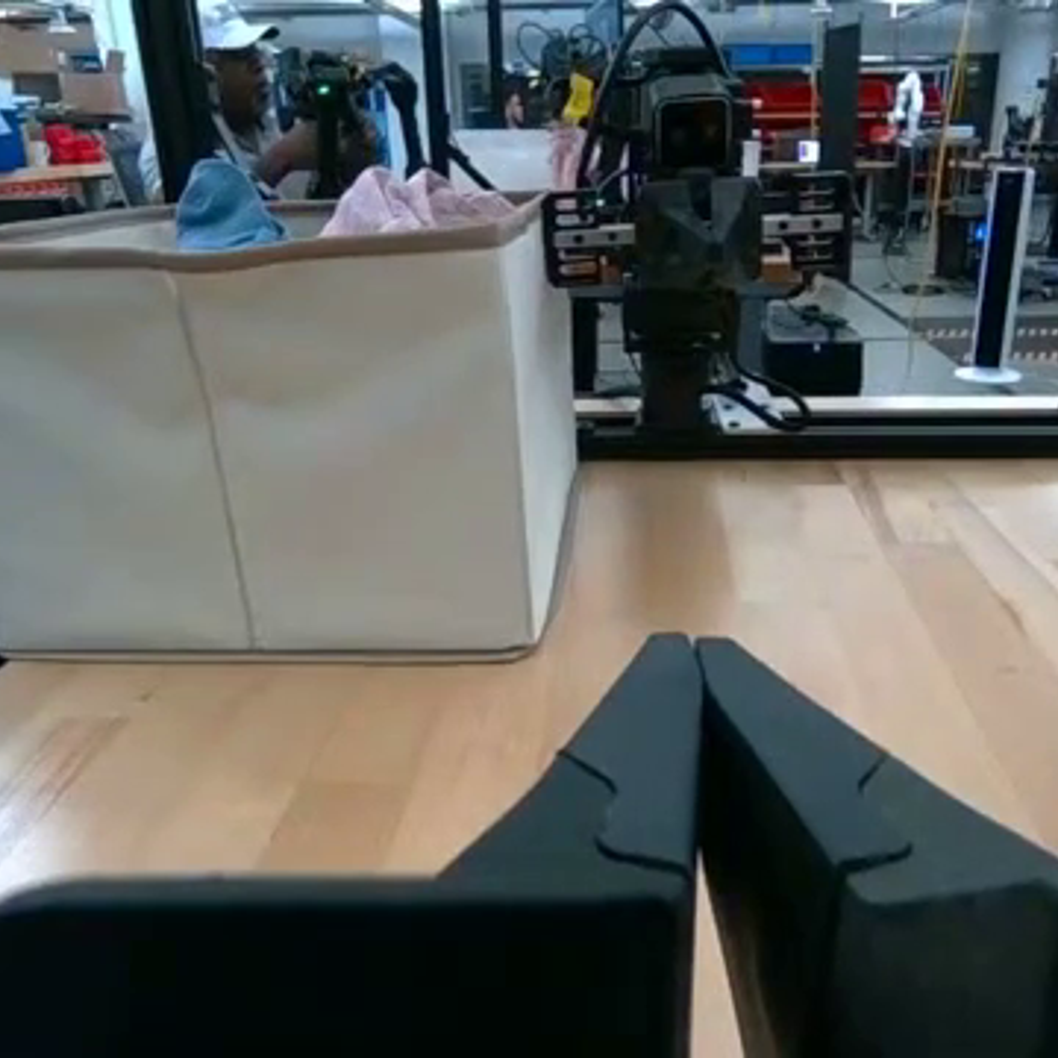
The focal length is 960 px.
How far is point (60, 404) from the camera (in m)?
0.46
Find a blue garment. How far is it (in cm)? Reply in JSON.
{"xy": [224, 221], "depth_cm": 54.1}
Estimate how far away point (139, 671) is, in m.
0.49
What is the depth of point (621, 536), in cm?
63.5
